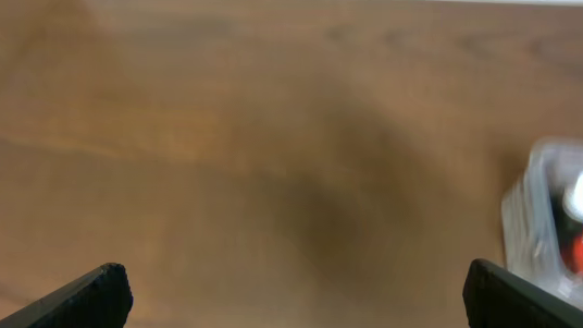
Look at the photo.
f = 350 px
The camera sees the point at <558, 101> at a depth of 451 mm.
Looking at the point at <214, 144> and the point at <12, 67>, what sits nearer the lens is the point at <214, 144>.
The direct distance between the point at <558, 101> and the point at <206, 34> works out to 516 mm.
